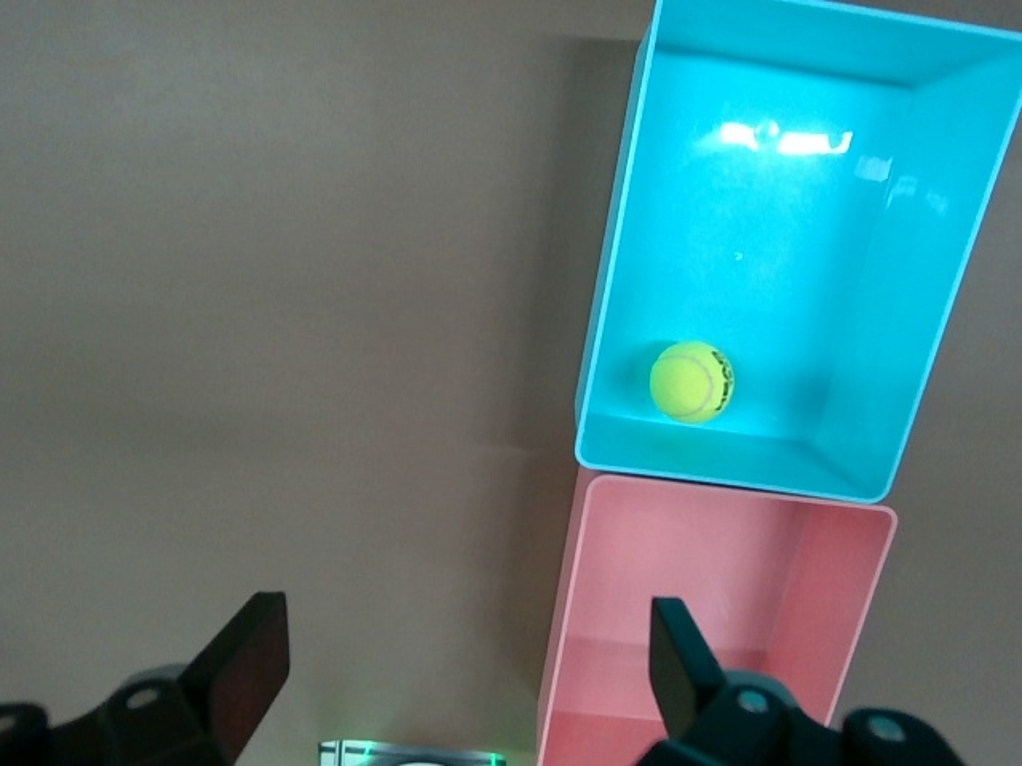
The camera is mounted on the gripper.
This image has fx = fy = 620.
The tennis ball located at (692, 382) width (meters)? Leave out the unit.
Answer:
0.063
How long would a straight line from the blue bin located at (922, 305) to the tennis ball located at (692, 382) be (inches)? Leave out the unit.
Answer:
6.8
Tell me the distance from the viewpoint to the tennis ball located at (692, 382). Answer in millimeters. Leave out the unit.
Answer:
479
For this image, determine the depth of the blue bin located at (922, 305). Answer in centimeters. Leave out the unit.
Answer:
44.6
